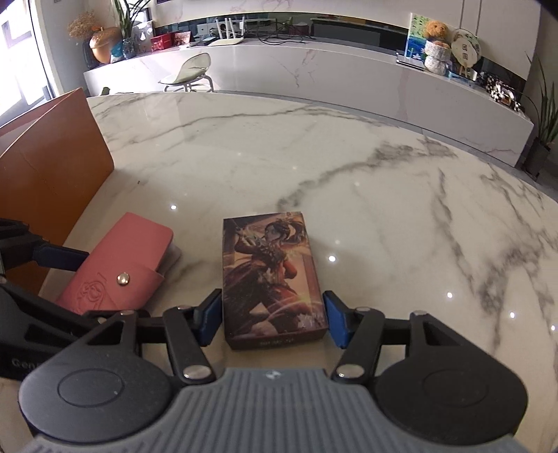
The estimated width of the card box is 4.9 cm.
